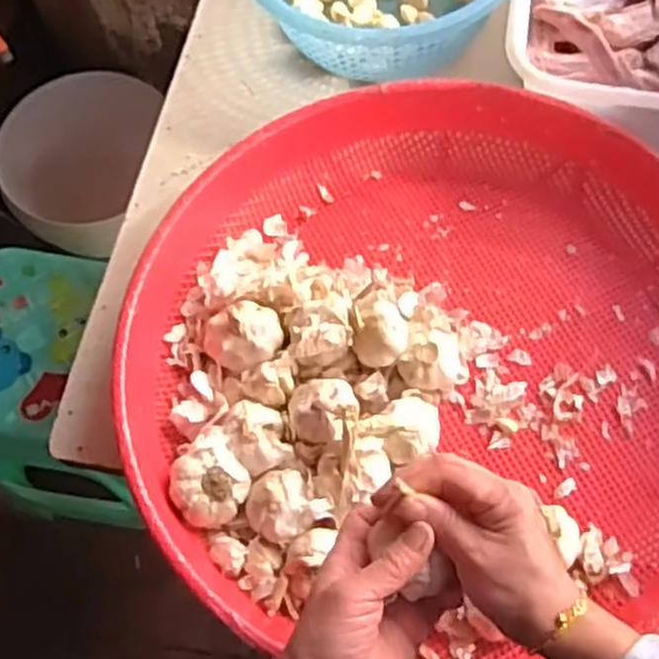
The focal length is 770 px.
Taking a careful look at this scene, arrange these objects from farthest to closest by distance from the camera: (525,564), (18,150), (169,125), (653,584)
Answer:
(18,150) > (169,125) > (653,584) > (525,564)

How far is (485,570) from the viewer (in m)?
0.405

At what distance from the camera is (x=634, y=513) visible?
58.6 centimetres

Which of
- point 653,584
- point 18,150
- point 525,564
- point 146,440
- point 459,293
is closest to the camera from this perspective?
point 525,564

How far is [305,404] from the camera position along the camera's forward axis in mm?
614

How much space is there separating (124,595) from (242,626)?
84.2 cm

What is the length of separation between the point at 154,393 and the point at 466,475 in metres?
0.311

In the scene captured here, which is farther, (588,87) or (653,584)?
(588,87)

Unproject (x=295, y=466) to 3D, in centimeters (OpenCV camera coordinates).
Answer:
(-2.6, 11.0, 61.0)

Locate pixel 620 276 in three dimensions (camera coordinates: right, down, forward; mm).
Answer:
(260, -47, 671)

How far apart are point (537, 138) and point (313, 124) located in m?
0.205

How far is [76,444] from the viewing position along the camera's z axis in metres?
0.664

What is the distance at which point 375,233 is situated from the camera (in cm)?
71.3

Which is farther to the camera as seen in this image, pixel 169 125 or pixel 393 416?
pixel 169 125

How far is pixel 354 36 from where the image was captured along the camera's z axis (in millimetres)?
736

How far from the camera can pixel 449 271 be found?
0.690 metres

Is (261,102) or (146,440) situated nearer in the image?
(146,440)

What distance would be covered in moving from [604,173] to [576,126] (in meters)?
0.049

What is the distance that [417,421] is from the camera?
608mm

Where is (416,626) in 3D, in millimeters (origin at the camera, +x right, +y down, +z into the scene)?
(51, 176, 439)

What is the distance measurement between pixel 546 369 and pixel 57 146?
3.710 ft

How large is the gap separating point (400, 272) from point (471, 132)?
0.490ft

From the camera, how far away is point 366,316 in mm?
631
